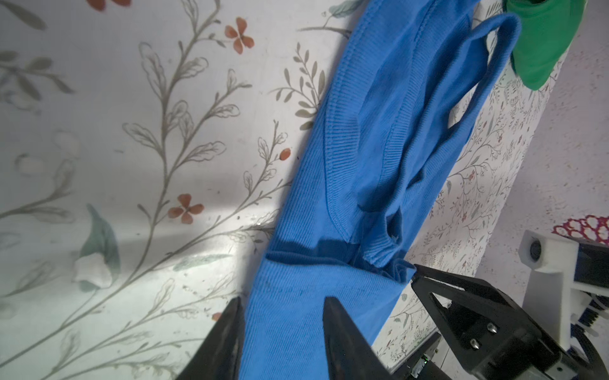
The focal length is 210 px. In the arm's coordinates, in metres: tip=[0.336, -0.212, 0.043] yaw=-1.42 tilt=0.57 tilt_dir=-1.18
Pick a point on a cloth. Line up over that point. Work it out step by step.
Cloth: at (383, 149)
Going straight down, the gripper lands at: (255, 268)
Offset right in the picture: about 0.097 m
Offset up in the picture: about 0.054 m
Picture right, in the arm's axes = (cos(yaw), sin(yaw)) = (cos(-1.42), sin(-1.42)) = (0.150, -0.989)
Picture up, in the arm's axes = (-sin(yaw), cos(yaw)) = (0.989, 0.150)
Move = offset right * picture right + offset up * picture up = 0.097 * (0.150, -0.989) + 0.054 * (0.989, 0.150) = (0.068, -0.088) m
Goal = tip + move = (0.336, -0.212) + (0.068, -0.088) = (0.404, -0.300) m
Distance to move = sqrt(0.068^2 + (-0.088)^2) = 0.111 m
Lined up already (within 0.02 m)? 0.111 >= 0.02, so no
